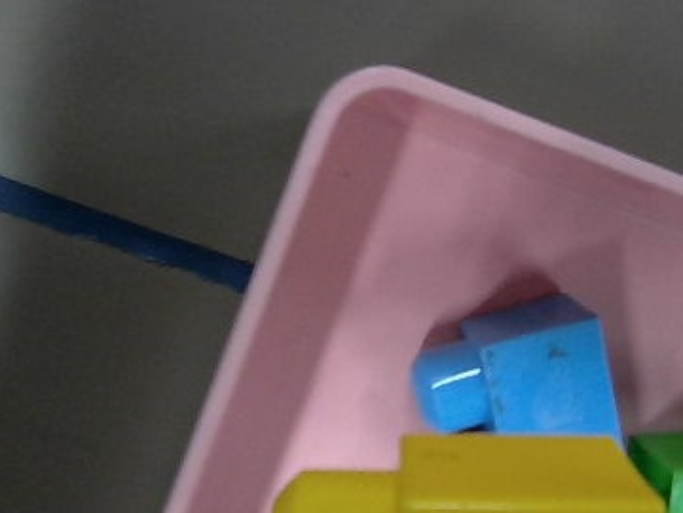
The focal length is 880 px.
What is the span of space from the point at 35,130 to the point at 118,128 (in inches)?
0.96

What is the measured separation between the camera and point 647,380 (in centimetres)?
30.6

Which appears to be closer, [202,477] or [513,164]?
[202,477]

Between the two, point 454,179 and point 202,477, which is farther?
point 454,179

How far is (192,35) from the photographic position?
0.269m

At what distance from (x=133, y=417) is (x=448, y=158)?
0.133m

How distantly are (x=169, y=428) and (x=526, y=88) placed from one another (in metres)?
0.161

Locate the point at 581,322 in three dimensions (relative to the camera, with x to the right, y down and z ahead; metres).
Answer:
(0.073, 0.020, 0.265)

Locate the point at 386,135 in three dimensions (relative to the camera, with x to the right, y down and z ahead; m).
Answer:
(0.014, -0.038, 0.280)

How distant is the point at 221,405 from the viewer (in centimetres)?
18.7

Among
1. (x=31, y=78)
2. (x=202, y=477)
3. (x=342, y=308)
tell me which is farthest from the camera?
(x=342, y=308)

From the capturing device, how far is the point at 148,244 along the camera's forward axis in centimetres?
28.0

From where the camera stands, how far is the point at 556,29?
0.280 meters

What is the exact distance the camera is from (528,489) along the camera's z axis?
5.00 inches

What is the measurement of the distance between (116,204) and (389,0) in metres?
0.106

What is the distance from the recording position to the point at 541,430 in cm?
26.9

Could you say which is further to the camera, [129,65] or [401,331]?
[401,331]

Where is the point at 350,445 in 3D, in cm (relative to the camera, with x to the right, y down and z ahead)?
(0.3, 6.4, 29.8)

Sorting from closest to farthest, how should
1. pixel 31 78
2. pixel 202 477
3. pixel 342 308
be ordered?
1. pixel 202 477
2. pixel 31 78
3. pixel 342 308

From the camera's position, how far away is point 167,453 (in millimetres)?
294

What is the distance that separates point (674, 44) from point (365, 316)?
136 millimetres

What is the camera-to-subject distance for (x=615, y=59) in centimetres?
28.4

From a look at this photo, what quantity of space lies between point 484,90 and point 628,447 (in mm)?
134
